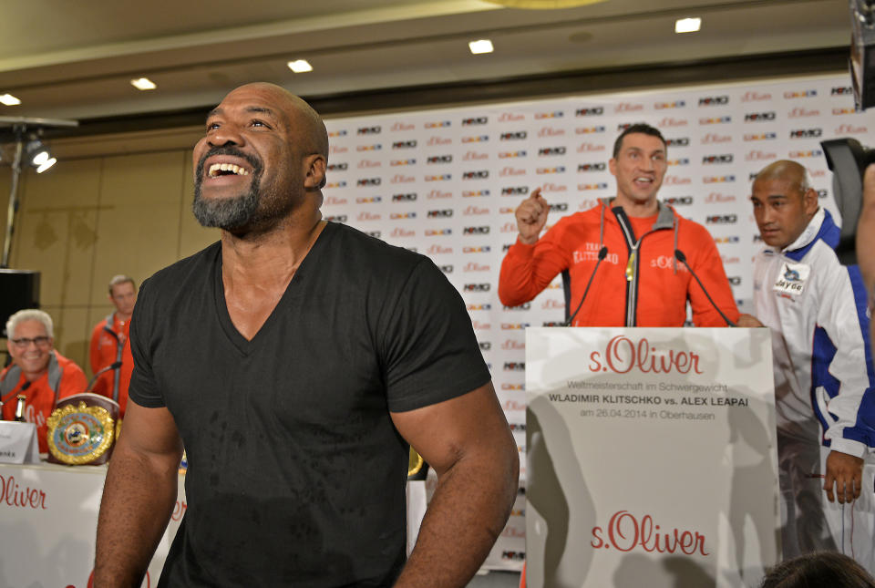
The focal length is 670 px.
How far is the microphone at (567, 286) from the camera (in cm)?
294.7
